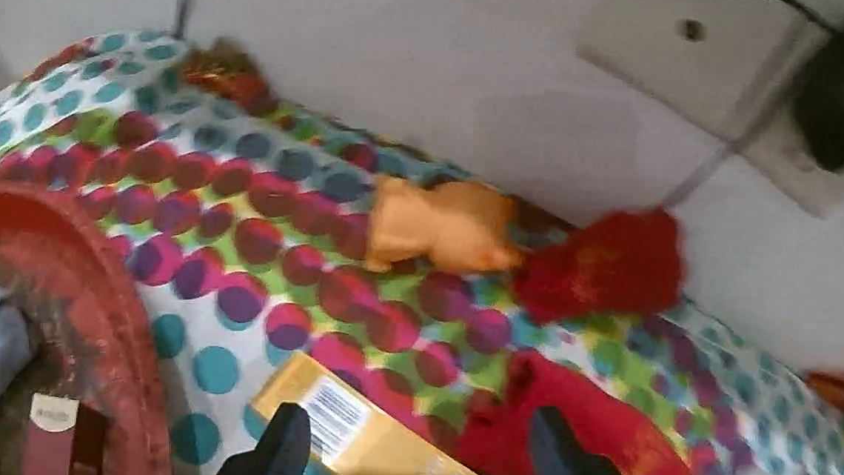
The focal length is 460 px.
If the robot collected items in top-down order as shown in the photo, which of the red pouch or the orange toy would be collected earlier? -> the orange toy
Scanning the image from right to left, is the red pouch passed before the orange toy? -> yes
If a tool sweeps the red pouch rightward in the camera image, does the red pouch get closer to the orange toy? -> no
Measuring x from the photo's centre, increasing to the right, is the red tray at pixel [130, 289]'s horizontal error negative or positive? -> negative
